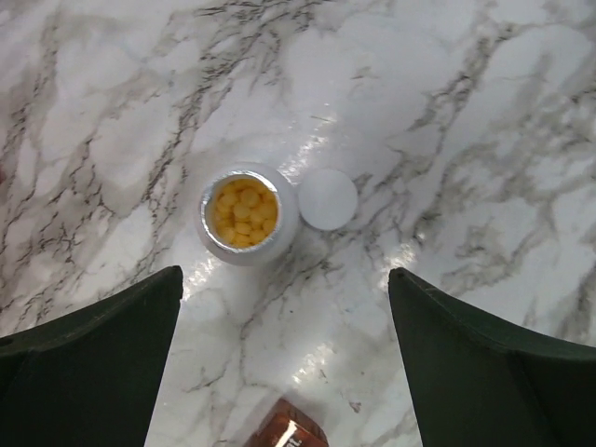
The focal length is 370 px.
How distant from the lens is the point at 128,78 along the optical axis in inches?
9.20

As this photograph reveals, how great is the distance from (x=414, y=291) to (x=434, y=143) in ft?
0.520

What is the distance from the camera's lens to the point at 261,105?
0.238m

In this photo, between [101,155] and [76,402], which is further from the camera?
[101,155]

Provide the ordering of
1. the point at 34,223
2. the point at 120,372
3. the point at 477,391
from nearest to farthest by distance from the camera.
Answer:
the point at 477,391, the point at 120,372, the point at 34,223

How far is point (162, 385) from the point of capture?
0.234m

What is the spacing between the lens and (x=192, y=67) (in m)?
0.236

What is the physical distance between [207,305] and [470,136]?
0.209m

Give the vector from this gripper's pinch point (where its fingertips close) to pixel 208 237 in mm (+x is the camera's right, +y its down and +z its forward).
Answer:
(-33, -15, 5)

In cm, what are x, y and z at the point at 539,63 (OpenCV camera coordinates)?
(16.4, -11.3, 24.7)

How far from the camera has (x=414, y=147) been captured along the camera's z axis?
243mm

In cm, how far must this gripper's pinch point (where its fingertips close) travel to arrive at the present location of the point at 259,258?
2.0

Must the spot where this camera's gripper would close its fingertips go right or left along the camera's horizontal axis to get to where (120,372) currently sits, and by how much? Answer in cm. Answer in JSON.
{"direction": "left", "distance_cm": 4.2}

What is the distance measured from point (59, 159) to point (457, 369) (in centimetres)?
25.3

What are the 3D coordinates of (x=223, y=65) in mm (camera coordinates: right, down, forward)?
(-51, -106, 237)

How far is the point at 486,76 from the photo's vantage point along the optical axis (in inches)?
9.67

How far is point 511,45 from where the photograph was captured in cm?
24.6

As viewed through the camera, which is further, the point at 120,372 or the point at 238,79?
the point at 238,79

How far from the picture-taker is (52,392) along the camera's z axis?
7.2 cm

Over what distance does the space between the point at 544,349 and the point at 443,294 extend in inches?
1.74

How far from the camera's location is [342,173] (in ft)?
0.783

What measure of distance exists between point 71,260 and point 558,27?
36.1cm

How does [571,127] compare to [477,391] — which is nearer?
[477,391]

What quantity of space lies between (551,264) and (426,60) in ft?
0.533

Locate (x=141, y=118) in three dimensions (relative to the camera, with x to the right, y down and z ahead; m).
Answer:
(-0.103, -0.070, 0.234)

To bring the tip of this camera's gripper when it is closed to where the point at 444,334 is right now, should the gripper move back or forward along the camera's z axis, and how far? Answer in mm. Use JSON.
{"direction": "back", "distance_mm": 57}

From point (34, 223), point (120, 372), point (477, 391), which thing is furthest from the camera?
point (34, 223)
